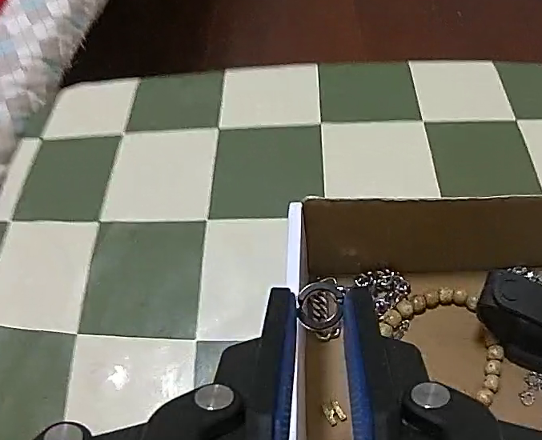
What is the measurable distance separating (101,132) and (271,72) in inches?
5.63

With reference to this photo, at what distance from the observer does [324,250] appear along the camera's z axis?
0.256 m

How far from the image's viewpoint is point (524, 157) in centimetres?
31.2

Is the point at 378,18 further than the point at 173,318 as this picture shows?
Yes

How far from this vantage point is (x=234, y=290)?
28.1cm

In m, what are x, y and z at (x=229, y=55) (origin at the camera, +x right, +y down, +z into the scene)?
(-0.100, -0.374, 1.081)

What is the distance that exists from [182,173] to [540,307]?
23.7 centimetres

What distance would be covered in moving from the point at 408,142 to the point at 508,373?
0.170 m

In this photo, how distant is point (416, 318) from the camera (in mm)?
258

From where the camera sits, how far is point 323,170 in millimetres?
321

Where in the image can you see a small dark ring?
[321,307]

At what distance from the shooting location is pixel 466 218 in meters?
0.228

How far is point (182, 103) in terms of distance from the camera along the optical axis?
14.57 inches

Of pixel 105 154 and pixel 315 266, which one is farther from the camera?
pixel 105 154

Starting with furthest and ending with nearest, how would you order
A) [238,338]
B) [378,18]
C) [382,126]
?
1. [378,18]
2. [382,126]
3. [238,338]

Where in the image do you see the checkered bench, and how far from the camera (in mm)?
[170, 181], 328 mm

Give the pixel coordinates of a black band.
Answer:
(536, 317)

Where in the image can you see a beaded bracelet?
[441,301]

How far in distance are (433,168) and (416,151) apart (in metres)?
0.018

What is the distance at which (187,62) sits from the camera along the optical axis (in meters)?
1.079

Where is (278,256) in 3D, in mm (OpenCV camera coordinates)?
(4, 22, 290)
